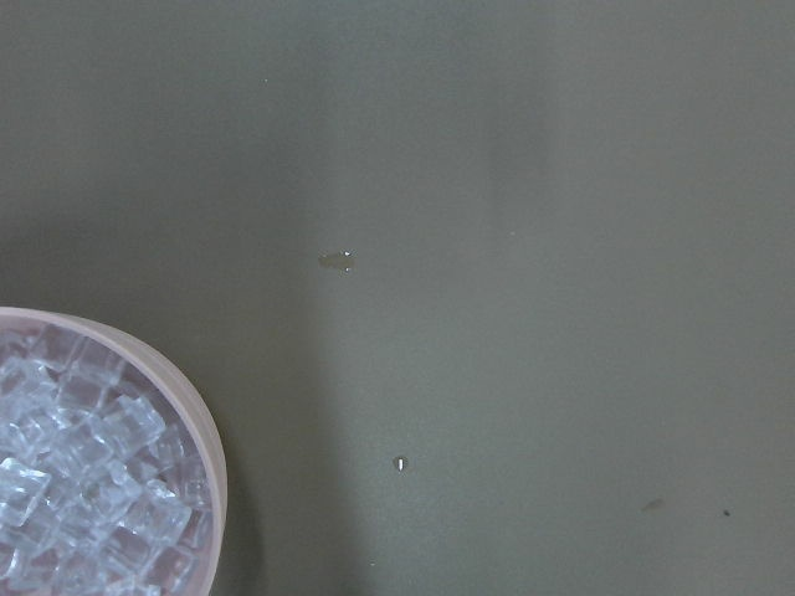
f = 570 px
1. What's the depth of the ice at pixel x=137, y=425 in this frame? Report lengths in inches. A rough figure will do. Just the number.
12
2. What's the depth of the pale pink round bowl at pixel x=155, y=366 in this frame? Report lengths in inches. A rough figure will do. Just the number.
11
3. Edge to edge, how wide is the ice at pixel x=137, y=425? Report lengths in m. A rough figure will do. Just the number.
0.03
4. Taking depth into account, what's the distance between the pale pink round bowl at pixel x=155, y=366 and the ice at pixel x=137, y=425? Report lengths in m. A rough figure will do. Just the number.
0.05
